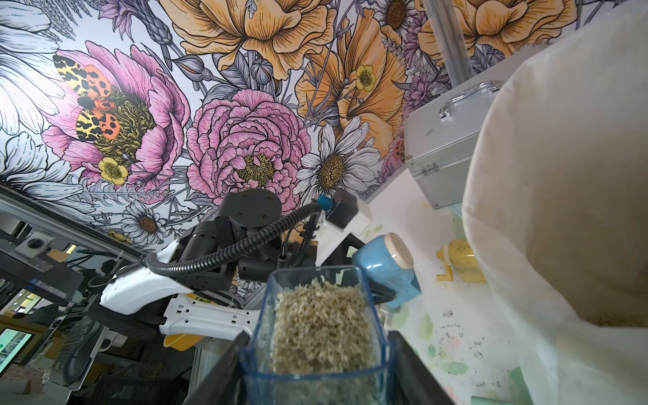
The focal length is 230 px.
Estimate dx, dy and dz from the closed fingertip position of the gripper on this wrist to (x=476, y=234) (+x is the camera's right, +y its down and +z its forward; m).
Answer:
(0.111, -0.036, 0.065)

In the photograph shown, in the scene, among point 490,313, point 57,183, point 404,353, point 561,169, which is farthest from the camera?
point 57,183

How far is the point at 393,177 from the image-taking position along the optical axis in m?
0.684

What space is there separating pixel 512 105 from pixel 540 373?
0.665 feet

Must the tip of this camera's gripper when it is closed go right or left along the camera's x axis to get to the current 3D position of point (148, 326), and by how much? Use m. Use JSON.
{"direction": "left", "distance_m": 0.309}

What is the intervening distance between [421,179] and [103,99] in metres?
0.674

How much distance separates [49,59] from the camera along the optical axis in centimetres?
42.1

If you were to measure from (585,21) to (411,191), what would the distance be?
1.262 ft

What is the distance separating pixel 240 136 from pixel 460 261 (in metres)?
0.536

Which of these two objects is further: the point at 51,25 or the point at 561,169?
the point at 51,25

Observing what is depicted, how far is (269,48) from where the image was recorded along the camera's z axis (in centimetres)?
49.7

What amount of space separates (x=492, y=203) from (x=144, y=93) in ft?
2.062

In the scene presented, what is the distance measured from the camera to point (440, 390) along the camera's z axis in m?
0.063

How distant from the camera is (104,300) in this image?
0.374m

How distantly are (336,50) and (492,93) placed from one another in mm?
337

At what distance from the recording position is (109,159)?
1.705 ft

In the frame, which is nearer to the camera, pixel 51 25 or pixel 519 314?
pixel 519 314

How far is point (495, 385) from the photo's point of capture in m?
0.325

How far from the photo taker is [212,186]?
23.90 inches

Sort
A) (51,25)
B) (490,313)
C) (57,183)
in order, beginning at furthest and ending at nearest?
(57,183)
(51,25)
(490,313)

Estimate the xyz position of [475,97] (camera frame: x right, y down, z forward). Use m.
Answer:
(0.288, -0.194, 0.413)

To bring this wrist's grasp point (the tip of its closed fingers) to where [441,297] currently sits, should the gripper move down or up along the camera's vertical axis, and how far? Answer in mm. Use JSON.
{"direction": "down", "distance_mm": 101}

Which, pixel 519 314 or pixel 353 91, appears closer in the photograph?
pixel 519 314

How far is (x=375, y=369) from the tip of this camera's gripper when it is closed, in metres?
0.028

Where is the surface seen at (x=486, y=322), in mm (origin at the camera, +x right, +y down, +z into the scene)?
(274, 168, 368)

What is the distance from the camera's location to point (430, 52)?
59.0 cm

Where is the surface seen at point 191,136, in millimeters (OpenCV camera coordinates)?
(-301, -166, 539)
